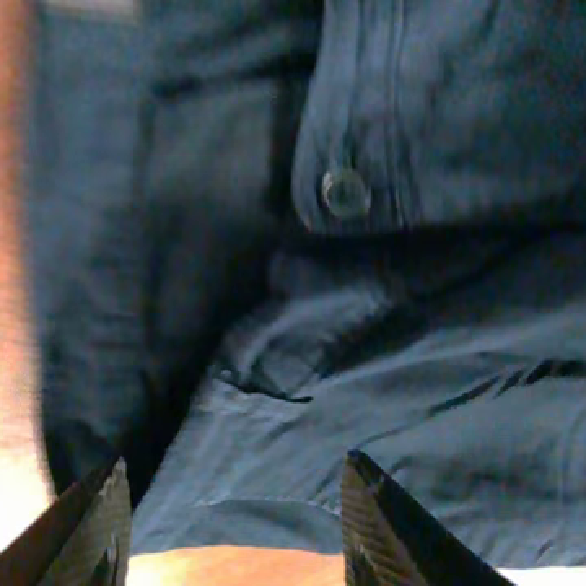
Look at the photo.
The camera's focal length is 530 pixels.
To get to the navy cloth seen at (485, 327) in this view, which way must the button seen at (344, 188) slide, left or right? Format: JSON -> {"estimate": "right"}
From what you can see on screen, is the button up or down from the navy cloth seen at (485, 327)? Format: JSON -> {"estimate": "up"}
